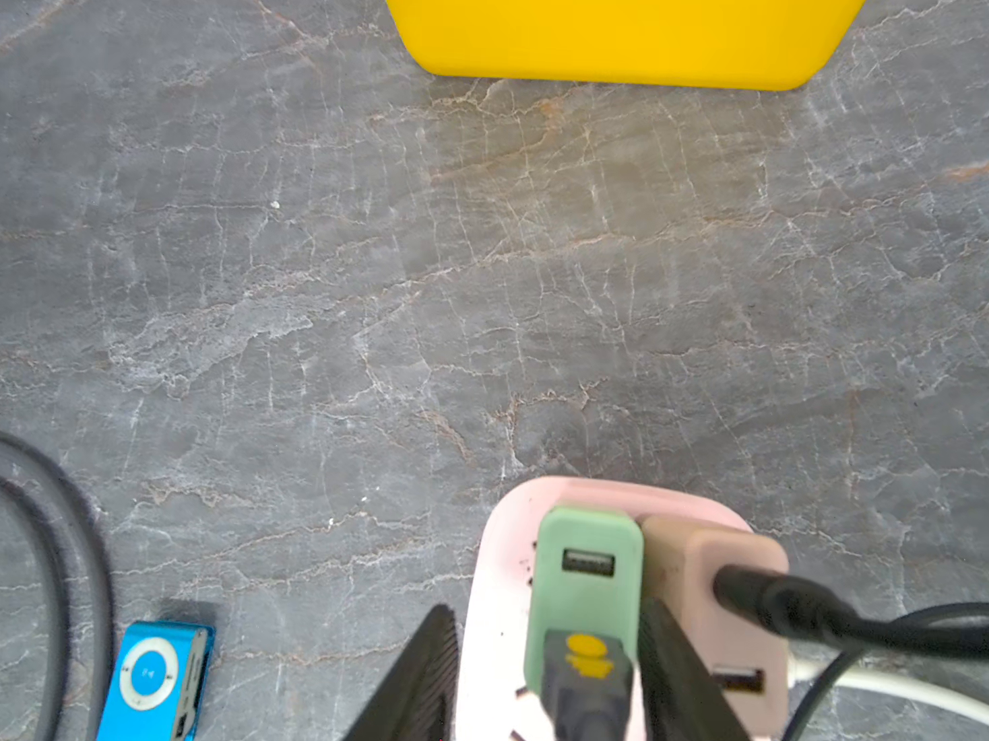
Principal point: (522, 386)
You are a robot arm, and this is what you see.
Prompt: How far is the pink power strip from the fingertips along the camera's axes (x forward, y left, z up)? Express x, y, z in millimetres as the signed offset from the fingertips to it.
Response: (44, 15, -37)

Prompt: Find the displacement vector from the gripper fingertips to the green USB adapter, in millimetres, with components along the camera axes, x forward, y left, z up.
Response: (-4, -8, 11)

